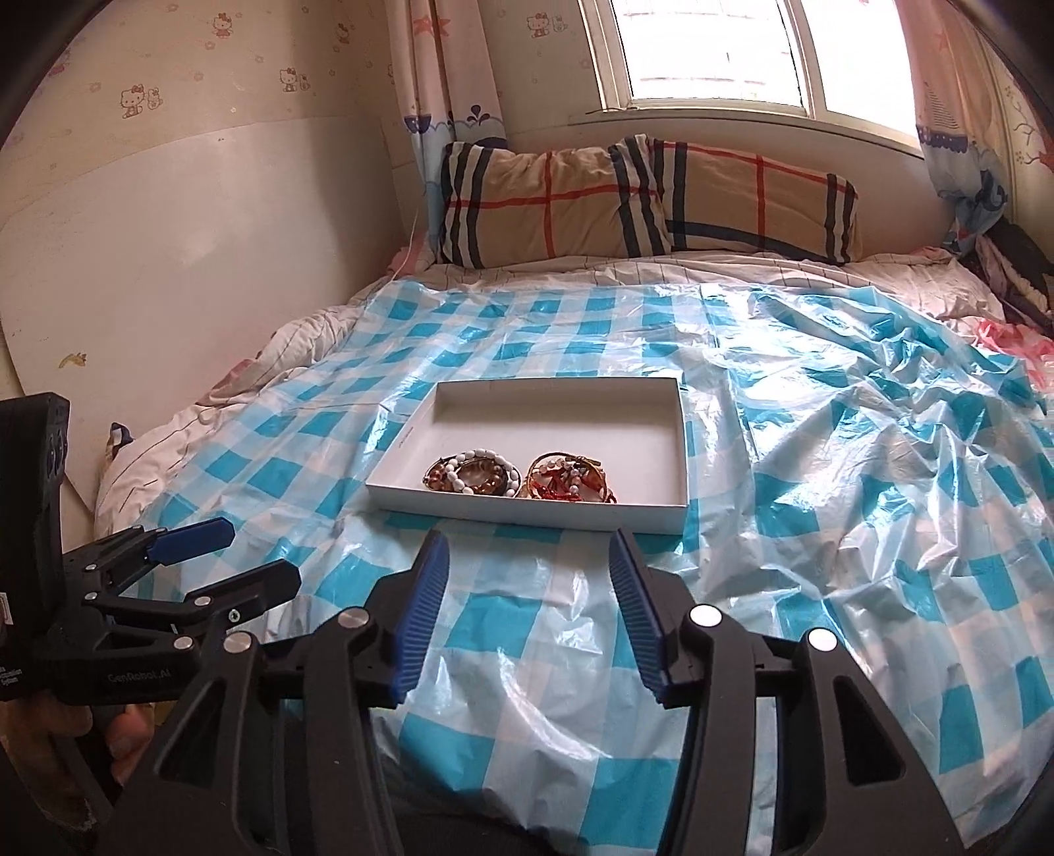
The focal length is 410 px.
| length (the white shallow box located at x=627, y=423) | 30.4cm |
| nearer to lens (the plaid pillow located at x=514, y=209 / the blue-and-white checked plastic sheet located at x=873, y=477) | The blue-and-white checked plastic sheet |
